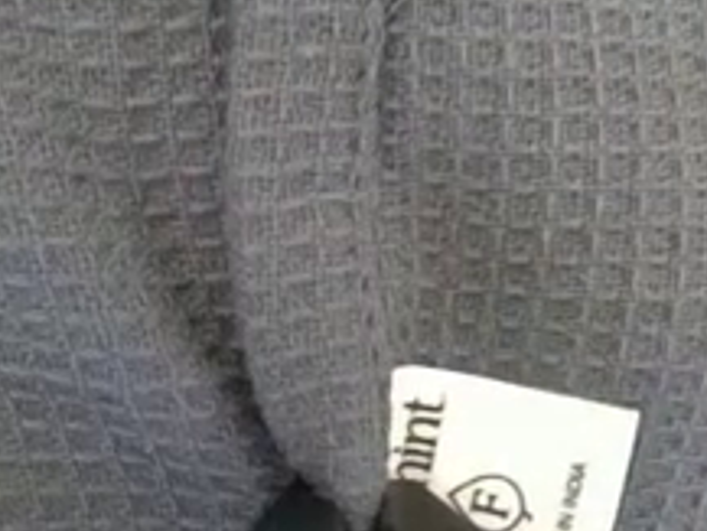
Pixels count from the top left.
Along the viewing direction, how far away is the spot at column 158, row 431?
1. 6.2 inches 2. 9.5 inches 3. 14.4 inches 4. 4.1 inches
4. 4.1 inches

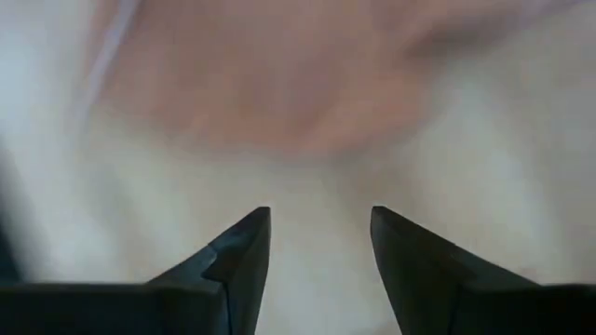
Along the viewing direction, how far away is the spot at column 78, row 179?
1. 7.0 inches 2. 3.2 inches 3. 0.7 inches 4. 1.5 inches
1. 7.0 inches

